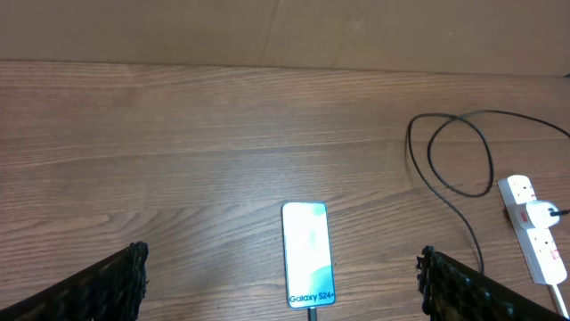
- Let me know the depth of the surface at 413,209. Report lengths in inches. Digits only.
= 21.1
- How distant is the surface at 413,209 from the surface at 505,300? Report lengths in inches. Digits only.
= 20.2
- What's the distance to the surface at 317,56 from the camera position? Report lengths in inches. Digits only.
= 21.5
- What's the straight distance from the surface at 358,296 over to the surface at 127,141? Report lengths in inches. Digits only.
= 17.4
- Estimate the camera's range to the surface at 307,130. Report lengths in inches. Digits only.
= 21.0
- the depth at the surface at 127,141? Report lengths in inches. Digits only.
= 17.8
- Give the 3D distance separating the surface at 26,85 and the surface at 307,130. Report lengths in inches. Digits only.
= 17.9
